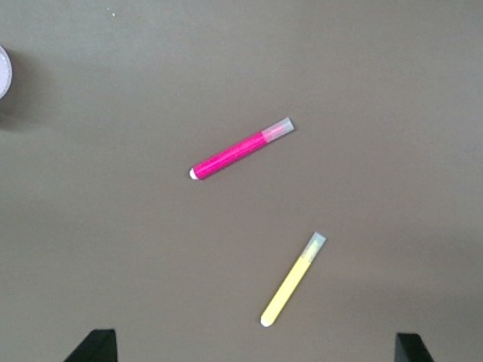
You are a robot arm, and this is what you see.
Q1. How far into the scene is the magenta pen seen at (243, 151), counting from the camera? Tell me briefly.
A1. Somewhere near 55cm.

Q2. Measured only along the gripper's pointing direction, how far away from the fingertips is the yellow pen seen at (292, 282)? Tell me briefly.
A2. Roughly 40cm.

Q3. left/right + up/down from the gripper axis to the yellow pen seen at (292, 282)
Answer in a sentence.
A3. Move the gripper 1cm to the right and 12cm down.

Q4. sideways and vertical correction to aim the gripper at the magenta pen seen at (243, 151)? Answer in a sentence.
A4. Correction is 4cm to the left and 4cm up.

